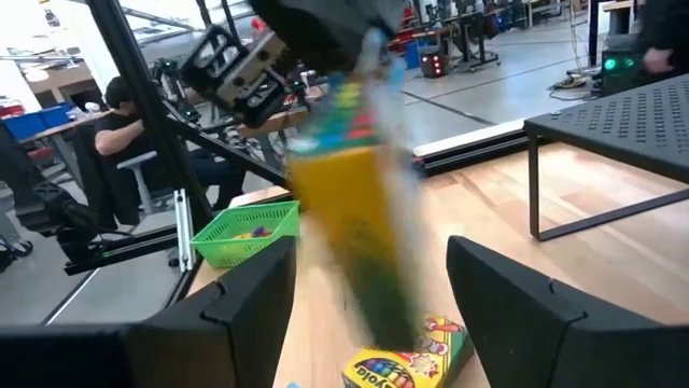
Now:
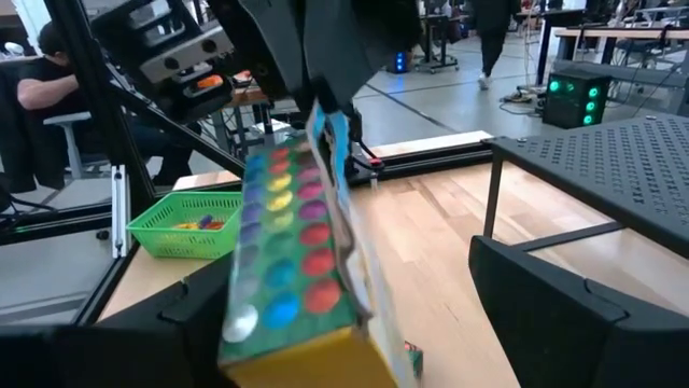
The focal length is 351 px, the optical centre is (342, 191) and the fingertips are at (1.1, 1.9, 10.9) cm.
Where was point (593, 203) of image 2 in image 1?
[634, 161]
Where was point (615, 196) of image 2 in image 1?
[656, 151]
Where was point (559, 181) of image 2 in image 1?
[595, 146]
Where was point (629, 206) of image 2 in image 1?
[672, 158]
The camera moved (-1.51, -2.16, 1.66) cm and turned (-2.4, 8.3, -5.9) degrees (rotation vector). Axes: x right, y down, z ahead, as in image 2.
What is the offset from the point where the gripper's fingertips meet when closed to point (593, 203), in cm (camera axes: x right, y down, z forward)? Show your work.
Match in image 1: (634, 161)
Lens distortion: small
Without the rotation = (634, 161) rotated by (2.4, -8.3, 5.9) degrees = (559, 175)
Parallax in x = 559 - 593 = -34 px
Pixels from centre = 559 - 342 = 217 px
Depth = (focal length * move right - pixels from centre * move ahead) / parallax = (351 * (-1.51) - 217 * 1.66) / (-34) = (-530.01 - 360.22) / (-34) = -890.23 / (-34) = 26.2 cm
Right of the camera ~ 18.9 cm
Down from the camera ~ 0.9 cm
Offset = (right, down, depth) - fingertips = (18.9, 0.9, 26.2) - (1.1, 1.9, 10.9) = (17.8, -1.0, 15.3) cm
Between the fingers? no
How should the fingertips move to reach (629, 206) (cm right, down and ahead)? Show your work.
Match in image 1: (672, 158)
Lens distortion: small
Without the rotation = (672, 158) rotated by (2.4, -8.3, 5.9) degrees = (590, 176)
Parallax in x = 590 - 629 = -39 px
Pixels from centre = 590 - 342 = 248 px
Depth = (focal length * move right - pixels from centre * move ahead) / parallax = (351 * (-1.51) - 248 * 1.66) / (-39) = (-530.01 - 411.68) / (-39) = -941.69 / (-39) = 24.1 cm
Right of the camera ~ 19.9 cm
Down from the camera ~ 1.0 cm
Offset = (right, down, depth) - fingertips = (19.9, 1.0, 24.1) - (1.1, 1.9, 10.9) = (18.8, -0.9, 13.2) cm
Between the fingers? no
